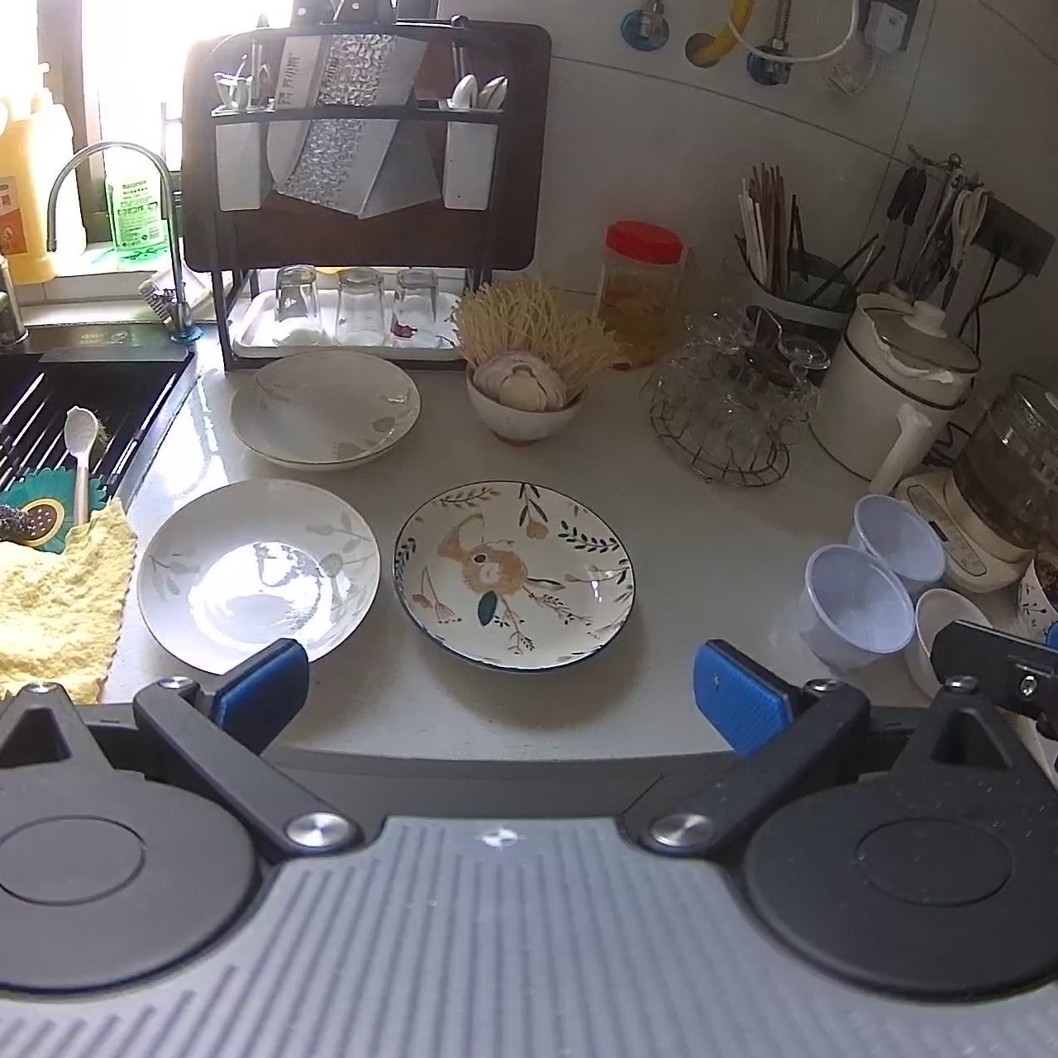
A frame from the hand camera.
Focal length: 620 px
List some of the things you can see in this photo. There are plates, knives, upturned glasses, a bowl with garlic, a red-lidded jar, plastic cups, a faucet and a yellow cloth.
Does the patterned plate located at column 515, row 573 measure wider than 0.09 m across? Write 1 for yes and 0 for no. 1
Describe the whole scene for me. This is a kitchen counter seen from behind a gripper with blue-tipped fingers. Dishes and food sit on the pale worktop, with a sink beside a bright window on the left. Kitchen appliances and utensils are gathered on the right, against a tiled wall.
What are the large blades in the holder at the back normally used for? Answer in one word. Cutting
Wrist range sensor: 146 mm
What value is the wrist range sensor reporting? The wrist range sensor is reporting 146 mm.
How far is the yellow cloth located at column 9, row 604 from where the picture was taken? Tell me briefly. Close to 0.382 m.
